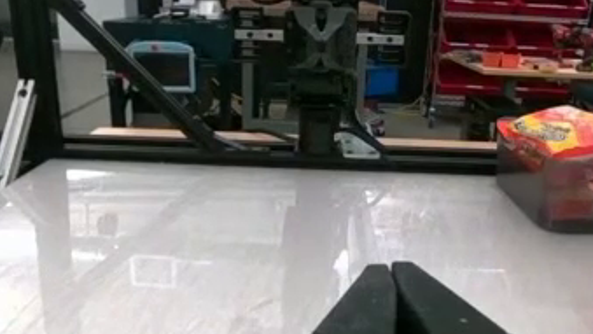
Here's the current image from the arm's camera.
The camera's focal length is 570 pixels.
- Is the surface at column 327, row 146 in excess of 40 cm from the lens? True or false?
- true
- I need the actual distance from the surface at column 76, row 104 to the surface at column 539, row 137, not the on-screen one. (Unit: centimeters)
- ~342.0 cm
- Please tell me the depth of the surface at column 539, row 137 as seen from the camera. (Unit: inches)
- ~23.1 in
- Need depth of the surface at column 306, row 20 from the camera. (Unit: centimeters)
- ~54.7 cm
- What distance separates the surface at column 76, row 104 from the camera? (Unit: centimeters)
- ~358.6 cm
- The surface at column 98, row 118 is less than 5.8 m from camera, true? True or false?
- true
